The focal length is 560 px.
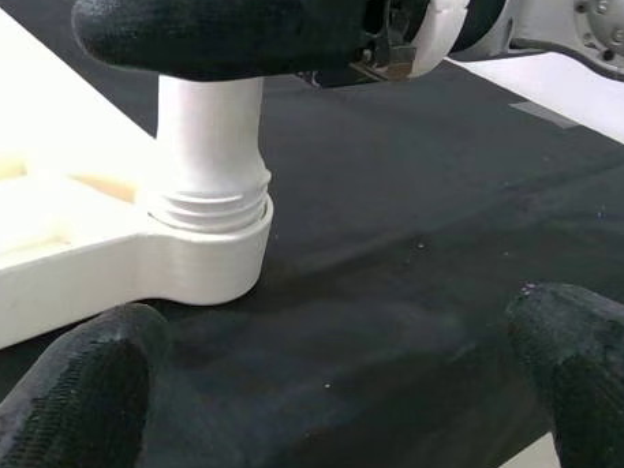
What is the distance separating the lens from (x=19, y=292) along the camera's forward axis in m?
0.191

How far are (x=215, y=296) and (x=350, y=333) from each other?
59 millimetres

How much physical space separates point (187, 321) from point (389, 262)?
0.112 m

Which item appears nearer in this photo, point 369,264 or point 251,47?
point 251,47

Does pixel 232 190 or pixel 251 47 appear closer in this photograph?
pixel 251 47

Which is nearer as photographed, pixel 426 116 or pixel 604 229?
pixel 604 229

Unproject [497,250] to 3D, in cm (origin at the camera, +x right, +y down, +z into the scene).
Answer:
(10.5, 1.0, 31.8)

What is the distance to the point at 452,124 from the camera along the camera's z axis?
0.478 metres

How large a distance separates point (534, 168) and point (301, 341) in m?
0.286

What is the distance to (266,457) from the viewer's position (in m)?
0.183

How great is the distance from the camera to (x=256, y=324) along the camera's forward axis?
0.230 metres

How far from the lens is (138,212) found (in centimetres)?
22.3

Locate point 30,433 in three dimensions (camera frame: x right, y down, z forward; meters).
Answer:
(-0.032, 0.023, 0.063)

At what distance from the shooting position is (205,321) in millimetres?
225

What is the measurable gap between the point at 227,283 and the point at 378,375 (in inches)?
2.87

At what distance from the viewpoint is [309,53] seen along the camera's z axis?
14.0 cm

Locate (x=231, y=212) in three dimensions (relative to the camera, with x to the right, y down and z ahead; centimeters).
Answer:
(-3.2, -0.8, 21.9)

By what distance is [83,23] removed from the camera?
12.1 cm

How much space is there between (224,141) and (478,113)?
363mm

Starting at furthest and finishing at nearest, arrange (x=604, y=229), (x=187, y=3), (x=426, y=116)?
(x=426, y=116) → (x=604, y=229) → (x=187, y=3)

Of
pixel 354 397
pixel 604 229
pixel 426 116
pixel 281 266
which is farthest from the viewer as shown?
pixel 426 116

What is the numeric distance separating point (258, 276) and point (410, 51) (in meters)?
0.132

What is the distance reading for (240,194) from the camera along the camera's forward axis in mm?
220
